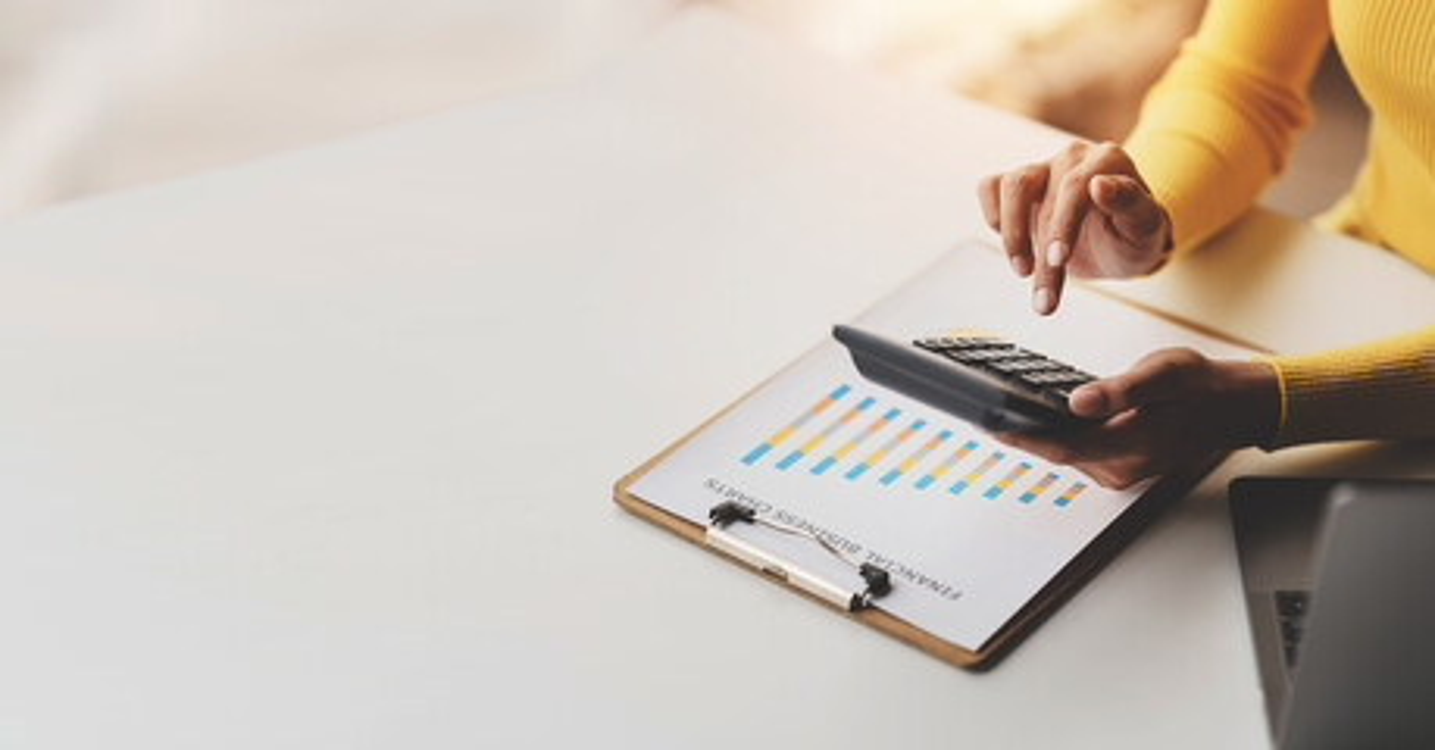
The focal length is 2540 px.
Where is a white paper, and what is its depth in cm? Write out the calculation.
Location: (926, 457)
Edges: (639, 495), (1245, 351)
Size in the image = √((1245 − 639)² + (495 − 351)²) = 623 px
Real size ≈ 33.2 cm
Distance from the camera = focal length × real size ÷ size in the image = 2540 × 33.2 ÷ 623 = 135.4 cm
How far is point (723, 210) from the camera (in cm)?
162.1
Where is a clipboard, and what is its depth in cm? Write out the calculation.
Location: (864, 598)
Edges: (614, 498), (1214, 467)
Size in the image = √((1214 − 614)² + (498 − 467)²) = 601 px
Real size ≈ 30.6 cm
Distance from the camera = focal length × real size ÷ size in the image = 2540 × 30.6 ÷ 601 = 129.3 cm
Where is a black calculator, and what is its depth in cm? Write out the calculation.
Location: (970, 379)
Edges: (833, 335), (1092, 423)
Size in the image = √((1092 − 833)² + (423 − 335)²) = 274 px
Real size ≈ 13.9 cm
Distance from the camera = focal length × real size ÷ size in the image = 2540 × 13.9 ÷ 274 = 128.9 cm
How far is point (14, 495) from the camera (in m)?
1.33
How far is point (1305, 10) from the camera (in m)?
1.65
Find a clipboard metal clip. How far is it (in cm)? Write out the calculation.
Location: (786, 567)
Edges: (708, 517), (883, 595)
Size in the image = √((883 − 708)² + (595 − 517)²) = 192 px
Real size ≈ 9.6 cm
Distance from the camera = focal length × real size ÷ size in the image = 2540 × 9.6 ÷ 192 = 127.0 cm
